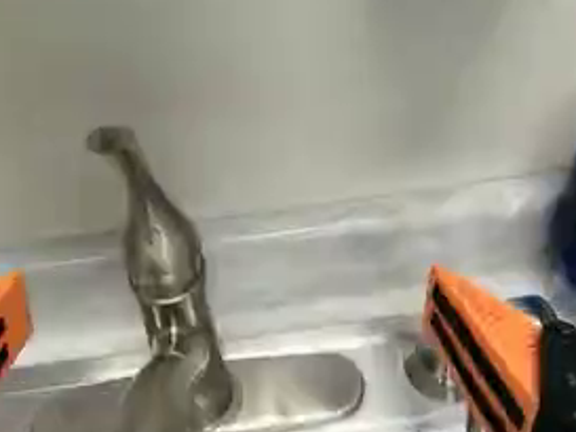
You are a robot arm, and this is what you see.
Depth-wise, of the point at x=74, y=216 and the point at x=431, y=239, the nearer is the point at x=74, y=216.
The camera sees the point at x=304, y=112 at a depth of 36.9 centimeters.
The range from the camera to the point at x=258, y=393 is 40.9 centimeters.
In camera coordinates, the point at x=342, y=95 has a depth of 36.6 centimeters.
